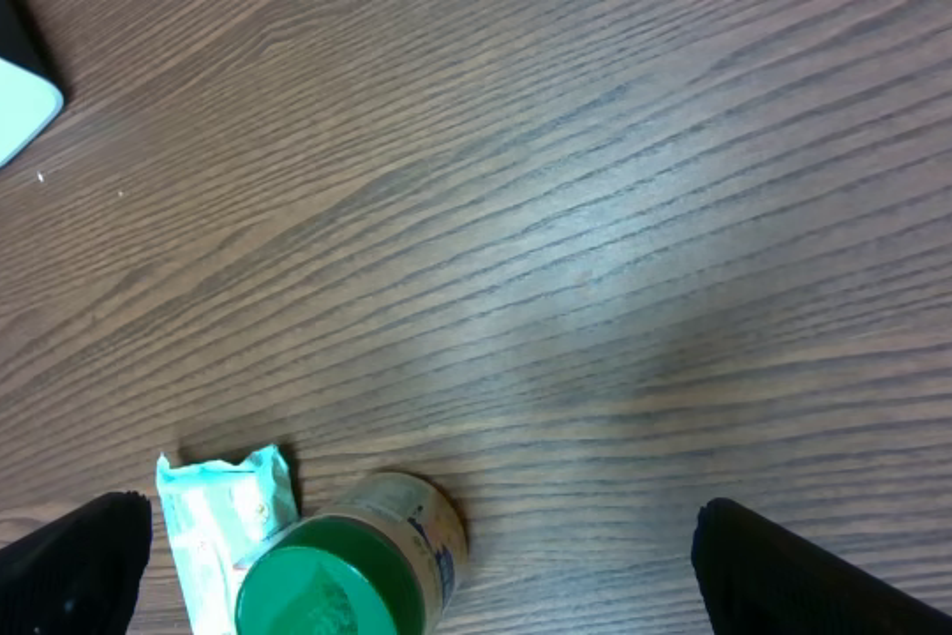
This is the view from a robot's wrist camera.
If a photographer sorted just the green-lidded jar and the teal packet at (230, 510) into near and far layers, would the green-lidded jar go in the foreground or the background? the foreground
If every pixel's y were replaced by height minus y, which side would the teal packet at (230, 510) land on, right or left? left
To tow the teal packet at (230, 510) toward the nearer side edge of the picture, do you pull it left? yes
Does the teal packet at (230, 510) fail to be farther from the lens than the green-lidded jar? no
